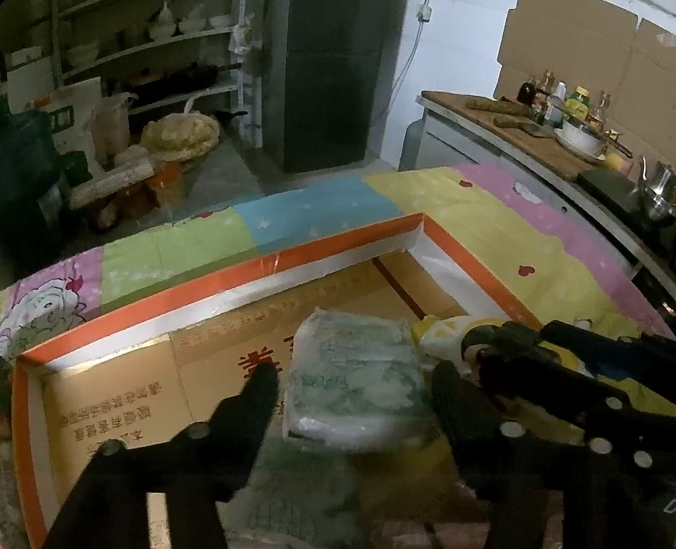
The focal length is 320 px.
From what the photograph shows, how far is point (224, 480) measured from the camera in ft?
0.202

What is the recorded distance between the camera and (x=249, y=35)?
1.263 metres

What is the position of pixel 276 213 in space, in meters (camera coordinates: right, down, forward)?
(-0.053, -0.052, 0.266)

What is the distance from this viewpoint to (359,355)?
0.130 meters

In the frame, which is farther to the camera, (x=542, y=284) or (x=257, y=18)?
(x=257, y=18)

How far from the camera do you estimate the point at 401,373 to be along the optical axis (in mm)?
119

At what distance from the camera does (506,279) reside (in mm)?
225

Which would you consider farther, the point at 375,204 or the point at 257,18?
the point at 257,18

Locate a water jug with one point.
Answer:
(18, 166)

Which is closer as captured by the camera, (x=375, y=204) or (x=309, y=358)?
(x=309, y=358)

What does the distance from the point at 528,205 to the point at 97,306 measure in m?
0.431

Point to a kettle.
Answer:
[660,187]

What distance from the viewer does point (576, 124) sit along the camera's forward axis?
68.1 centimetres

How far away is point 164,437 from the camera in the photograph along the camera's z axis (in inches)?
5.01

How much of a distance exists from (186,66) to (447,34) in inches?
57.37

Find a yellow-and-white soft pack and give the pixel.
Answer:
[444, 332]

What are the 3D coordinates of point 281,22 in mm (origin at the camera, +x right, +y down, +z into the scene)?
(-308, -1281, 1227)

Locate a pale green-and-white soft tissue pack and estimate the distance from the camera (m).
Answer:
(356, 363), 0.124 m

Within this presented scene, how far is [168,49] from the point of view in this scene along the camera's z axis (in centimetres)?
127.6

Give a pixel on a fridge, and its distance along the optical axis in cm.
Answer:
[330,78], 152.7 cm

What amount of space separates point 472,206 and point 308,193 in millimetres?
163

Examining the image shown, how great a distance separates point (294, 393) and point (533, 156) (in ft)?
2.649
